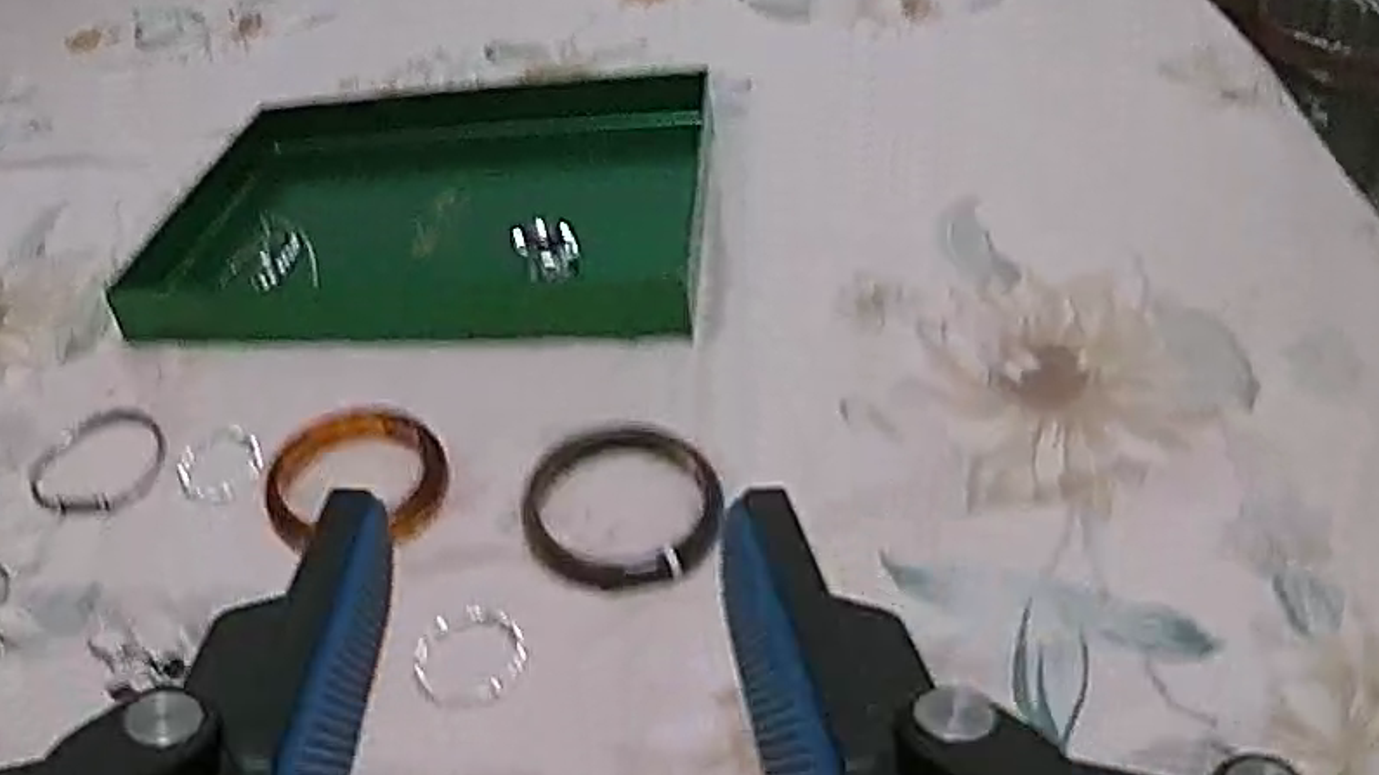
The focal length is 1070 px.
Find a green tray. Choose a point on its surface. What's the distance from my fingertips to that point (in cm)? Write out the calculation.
Where the fingertips would meet: at (569, 526), depth ≈ 12.9 cm
Green tray: at (365, 219), depth ≈ 60.3 cm
Forward = object depth - fingertip depth = 60.3 - 12.9 = 47.4 cm
Right of the fingertips ≈ -11.3 cm
Down from the fingertips ≈ -4.4 cm
Straight-line distance = √(forward² + right² + down²) = √(47.4² + (-11.3)² + (-4.4)²) = 48.9 cm
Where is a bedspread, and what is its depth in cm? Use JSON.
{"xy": [1088, 377], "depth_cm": 39.7}
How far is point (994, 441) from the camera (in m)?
0.382
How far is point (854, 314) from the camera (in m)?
0.461
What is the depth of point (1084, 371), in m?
0.402
